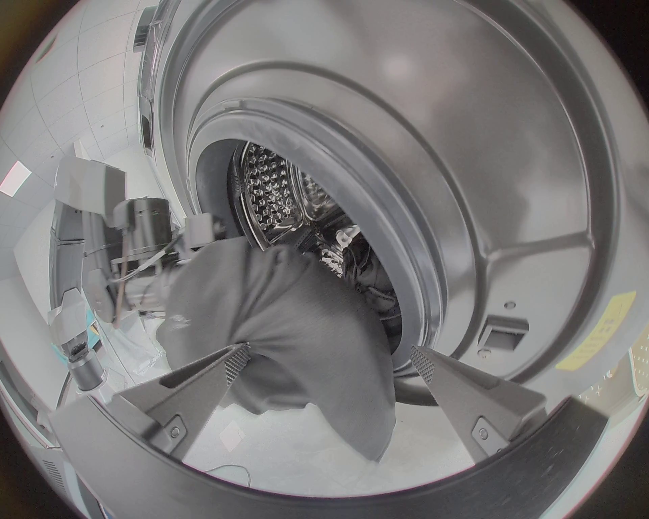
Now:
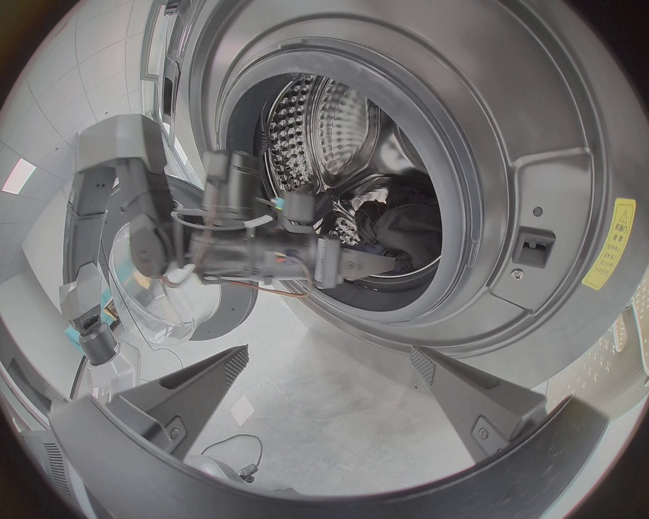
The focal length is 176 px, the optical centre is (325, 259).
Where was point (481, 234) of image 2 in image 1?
[440, 319]
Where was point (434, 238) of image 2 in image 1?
hidden
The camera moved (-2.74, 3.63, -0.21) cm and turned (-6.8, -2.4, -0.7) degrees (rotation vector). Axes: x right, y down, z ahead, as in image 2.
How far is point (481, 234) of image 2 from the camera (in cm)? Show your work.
In image 1: (440, 319)
Lens distortion: too large to triangulate
Depth by eye ≈ 8.0 cm
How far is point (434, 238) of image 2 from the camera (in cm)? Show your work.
In image 1: hidden, so can't triangulate
Depth by eye ≈ 22.0 cm
